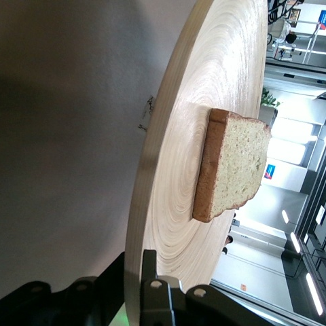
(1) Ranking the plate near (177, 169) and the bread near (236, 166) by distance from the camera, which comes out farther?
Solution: The bread
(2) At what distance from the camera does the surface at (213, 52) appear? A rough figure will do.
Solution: 194 millimeters
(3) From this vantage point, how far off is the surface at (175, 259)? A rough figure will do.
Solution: 223 millimeters
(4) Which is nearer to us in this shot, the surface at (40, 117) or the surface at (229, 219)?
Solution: The surface at (40, 117)
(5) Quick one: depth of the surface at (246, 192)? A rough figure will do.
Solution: 301 millimeters
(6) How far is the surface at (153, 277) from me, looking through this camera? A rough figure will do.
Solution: 128 millimeters
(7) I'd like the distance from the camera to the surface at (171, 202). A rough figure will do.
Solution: 193 millimeters
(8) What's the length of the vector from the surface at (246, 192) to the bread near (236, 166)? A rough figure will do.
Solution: 57 millimeters
